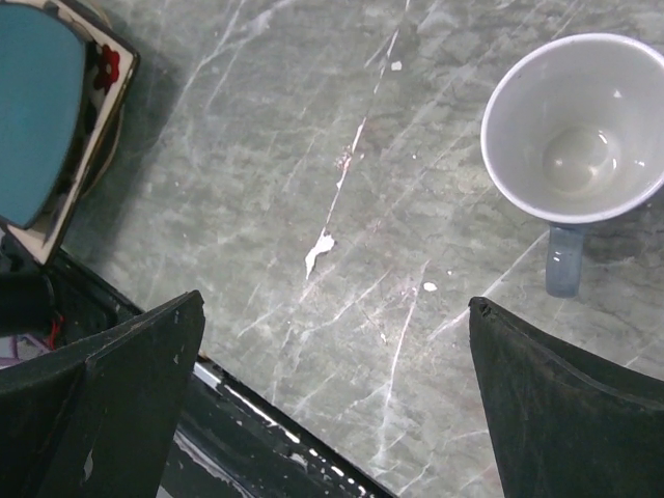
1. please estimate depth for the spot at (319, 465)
Roughly 316 mm
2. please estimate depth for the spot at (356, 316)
Roughly 302 mm
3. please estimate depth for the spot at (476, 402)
Roughly 263 mm
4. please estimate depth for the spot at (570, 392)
Roughly 78 mm
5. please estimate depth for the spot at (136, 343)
Roughly 105 mm
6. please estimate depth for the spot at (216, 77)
Roughly 363 mm
